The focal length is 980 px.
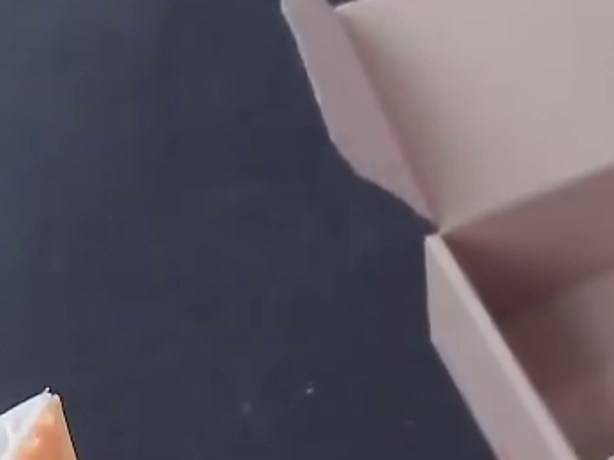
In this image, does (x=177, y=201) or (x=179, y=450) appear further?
(x=177, y=201)

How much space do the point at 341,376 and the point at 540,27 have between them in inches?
7.75

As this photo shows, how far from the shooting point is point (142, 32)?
2.167 ft

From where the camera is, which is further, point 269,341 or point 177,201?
point 177,201

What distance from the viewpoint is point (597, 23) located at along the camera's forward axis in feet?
1.485

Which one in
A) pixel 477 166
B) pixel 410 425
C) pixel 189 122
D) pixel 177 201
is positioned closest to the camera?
pixel 477 166

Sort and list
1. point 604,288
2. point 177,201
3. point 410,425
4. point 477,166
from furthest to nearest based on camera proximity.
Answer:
point 177,201 → point 604,288 → point 410,425 → point 477,166

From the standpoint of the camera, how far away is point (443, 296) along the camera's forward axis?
0.424 metres

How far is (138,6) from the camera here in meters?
0.679

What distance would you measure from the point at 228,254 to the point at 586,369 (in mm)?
201

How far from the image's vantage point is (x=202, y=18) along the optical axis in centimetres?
66.0

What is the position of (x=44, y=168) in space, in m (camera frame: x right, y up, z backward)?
(-0.169, 0.040, -0.592)

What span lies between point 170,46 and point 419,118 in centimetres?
27.0

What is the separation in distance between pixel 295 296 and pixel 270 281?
0.057ft

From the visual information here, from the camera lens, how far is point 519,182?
41.8cm

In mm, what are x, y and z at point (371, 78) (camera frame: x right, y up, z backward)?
(29, 69, -441)

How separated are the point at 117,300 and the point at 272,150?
0.130 m

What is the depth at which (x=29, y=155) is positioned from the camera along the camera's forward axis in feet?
1.971

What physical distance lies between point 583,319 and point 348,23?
18.9cm

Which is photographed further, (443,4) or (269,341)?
(269,341)

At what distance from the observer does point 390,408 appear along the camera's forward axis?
0.464 metres

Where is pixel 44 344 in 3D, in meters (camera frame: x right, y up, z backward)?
(-0.146, -0.061, -0.511)

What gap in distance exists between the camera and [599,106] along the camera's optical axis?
1.421 ft
